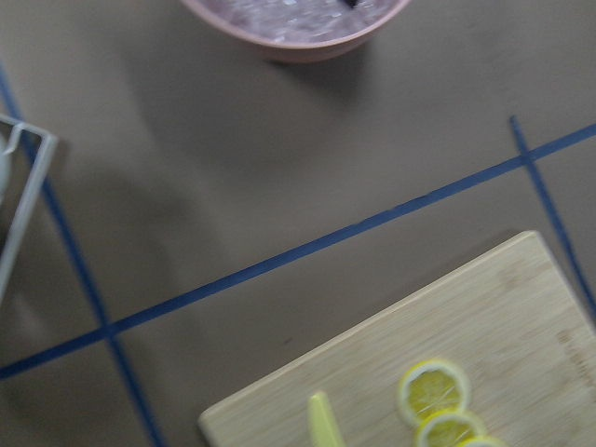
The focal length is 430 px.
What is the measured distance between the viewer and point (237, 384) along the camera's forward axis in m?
0.36

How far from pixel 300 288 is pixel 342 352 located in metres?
0.06

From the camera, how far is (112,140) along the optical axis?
0.36m

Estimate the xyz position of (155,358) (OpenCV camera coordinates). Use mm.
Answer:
(-118, 110, 358)

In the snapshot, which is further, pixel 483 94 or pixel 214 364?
pixel 483 94

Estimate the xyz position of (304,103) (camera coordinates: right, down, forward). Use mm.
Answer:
(5, -106, 376)

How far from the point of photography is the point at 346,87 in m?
0.38

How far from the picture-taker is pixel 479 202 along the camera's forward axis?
38.1cm

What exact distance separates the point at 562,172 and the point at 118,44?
0.40 meters

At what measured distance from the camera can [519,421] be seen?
0.36m

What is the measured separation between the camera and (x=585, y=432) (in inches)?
14.43

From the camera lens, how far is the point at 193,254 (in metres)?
0.36

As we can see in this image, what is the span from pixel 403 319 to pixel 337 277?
6.4 cm

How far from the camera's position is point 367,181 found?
37.5cm

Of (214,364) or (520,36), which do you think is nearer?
(214,364)

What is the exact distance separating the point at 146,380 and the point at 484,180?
1.101 feet

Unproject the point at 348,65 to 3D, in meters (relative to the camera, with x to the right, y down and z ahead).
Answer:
(0.044, -0.141, 0.380)

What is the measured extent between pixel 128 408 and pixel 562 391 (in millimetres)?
365

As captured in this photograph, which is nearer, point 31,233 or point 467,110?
point 31,233

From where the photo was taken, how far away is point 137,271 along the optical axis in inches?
14.22

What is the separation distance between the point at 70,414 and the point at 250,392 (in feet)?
0.49
